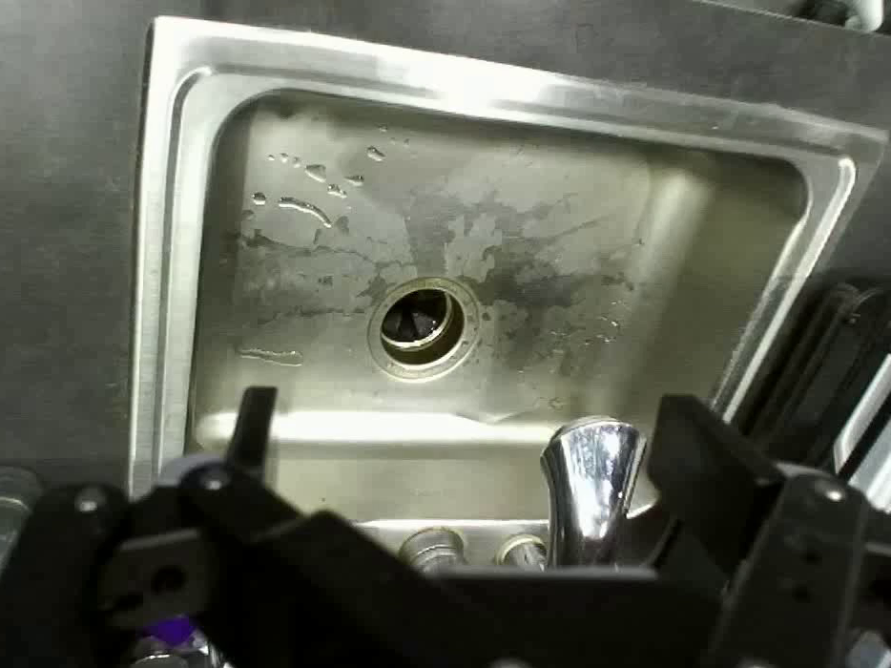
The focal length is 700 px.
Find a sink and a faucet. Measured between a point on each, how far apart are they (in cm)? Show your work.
Sink: at (166, 266), depth ≈ 46.4 cm
Faucet: at (593, 478), depth ≈ 39.6 cm
Difference across the image ≈ 28.9 cm
Depth difference = 46.4 − 39.6 = 6.8 cm
Distance = √(difference across the image² + depth difference²) = √(28.9² + 6.8²) = 29.7 cm
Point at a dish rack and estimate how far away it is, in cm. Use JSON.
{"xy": [814, 358], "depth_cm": 58.6}
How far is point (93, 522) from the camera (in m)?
0.100
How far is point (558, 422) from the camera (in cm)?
77.2
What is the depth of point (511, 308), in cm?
70.4
